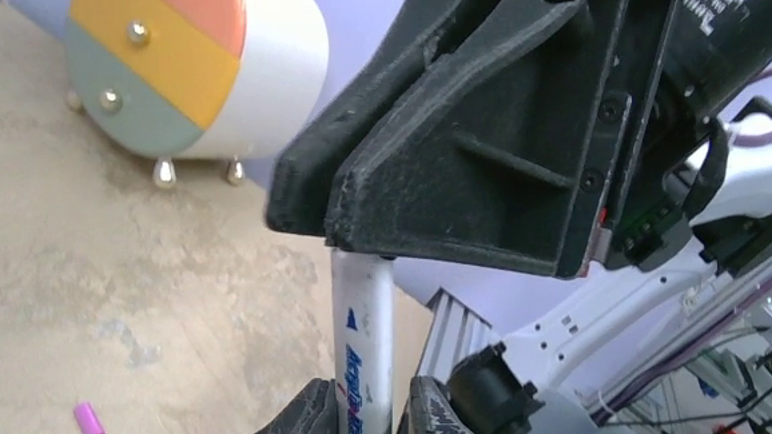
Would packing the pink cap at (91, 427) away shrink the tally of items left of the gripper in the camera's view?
yes
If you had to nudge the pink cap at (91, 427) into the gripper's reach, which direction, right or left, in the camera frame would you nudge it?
right
